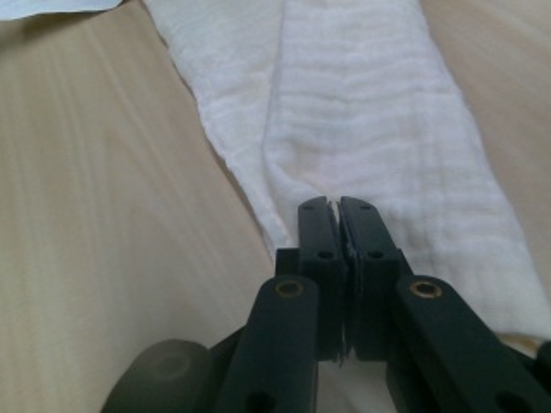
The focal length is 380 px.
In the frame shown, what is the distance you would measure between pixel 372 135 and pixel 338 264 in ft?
0.150

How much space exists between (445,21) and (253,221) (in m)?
0.108

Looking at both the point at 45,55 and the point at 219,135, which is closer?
the point at 219,135

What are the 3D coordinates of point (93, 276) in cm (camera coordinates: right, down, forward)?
(-6.3, 2.4, 13.5)

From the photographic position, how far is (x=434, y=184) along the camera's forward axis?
0.294 feet

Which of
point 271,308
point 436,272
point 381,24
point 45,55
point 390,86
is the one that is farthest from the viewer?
point 45,55

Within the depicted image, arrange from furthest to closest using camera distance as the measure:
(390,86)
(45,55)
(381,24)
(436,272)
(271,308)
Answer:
(45,55) → (381,24) → (390,86) → (436,272) → (271,308)

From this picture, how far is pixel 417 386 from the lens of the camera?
2.42 inches

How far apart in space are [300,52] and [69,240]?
0.114 metres

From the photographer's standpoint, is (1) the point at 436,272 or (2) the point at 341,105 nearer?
(1) the point at 436,272

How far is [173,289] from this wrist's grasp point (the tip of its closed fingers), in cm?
5.5

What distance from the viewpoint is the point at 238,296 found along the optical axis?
0.117m

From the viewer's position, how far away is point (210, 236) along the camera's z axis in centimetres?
12.9

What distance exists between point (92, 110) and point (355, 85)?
123 millimetres

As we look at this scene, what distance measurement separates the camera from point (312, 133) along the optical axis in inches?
4.76

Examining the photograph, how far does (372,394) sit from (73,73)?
19.7 cm

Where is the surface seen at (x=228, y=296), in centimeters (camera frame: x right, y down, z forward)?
(-1.4, 2.8, 11.8)

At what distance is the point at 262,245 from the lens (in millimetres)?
120

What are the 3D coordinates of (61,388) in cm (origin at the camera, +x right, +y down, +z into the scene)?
(-6.6, 5.6, 12.0)

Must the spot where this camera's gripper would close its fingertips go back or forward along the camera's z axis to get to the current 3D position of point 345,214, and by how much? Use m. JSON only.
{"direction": "back", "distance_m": 0.022}

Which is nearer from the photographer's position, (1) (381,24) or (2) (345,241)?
(2) (345,241)

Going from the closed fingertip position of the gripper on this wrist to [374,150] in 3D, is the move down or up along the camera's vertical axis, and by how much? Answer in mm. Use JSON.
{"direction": "up", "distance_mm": 22}

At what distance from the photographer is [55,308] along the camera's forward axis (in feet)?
0.438

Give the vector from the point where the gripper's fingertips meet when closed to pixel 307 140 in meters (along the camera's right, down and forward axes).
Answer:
(-0.006, -0.028, 0.009)

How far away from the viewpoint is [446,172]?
0.090 metres

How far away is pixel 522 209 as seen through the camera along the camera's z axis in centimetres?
10.4
